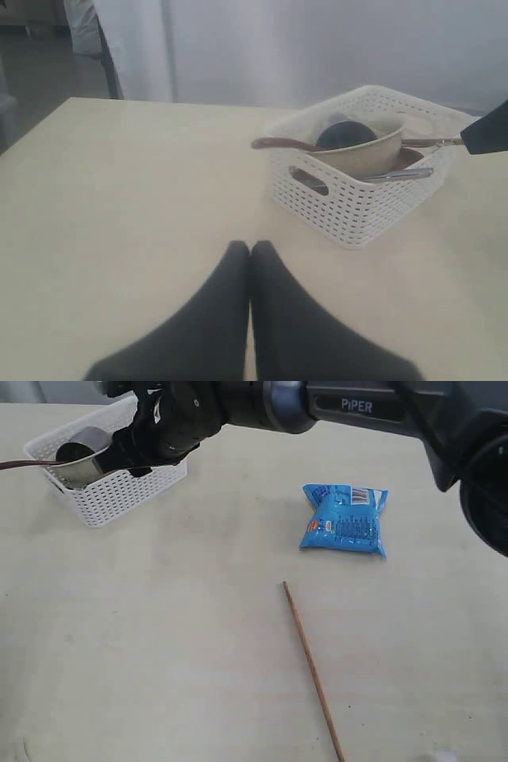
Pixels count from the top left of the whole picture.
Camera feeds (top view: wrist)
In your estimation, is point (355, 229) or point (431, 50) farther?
point (431, 50)

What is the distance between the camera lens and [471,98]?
879 mm

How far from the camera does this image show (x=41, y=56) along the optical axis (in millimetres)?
3094

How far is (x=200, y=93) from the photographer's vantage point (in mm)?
957

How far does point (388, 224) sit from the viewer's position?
422 millimetres

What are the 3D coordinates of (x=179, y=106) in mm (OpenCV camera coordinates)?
(-131, -119, 705)

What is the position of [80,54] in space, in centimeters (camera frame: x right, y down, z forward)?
(-137.5, -94.9, 315.3)

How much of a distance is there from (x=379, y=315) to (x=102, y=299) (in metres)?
0.242

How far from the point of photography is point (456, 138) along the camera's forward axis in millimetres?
392

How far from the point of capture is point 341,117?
49.3cm

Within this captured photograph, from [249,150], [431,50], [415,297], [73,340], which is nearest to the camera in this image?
[73,340]

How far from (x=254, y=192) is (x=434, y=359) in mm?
258

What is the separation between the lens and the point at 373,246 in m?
0.409

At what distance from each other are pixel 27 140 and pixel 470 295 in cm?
59.8

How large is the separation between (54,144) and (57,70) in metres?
2.604

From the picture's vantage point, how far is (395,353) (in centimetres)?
30.9

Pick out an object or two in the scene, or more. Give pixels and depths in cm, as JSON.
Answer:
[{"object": "white lattice basket", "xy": [357, 215], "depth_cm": 36.7}]

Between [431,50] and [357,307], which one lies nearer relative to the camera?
[357,307]
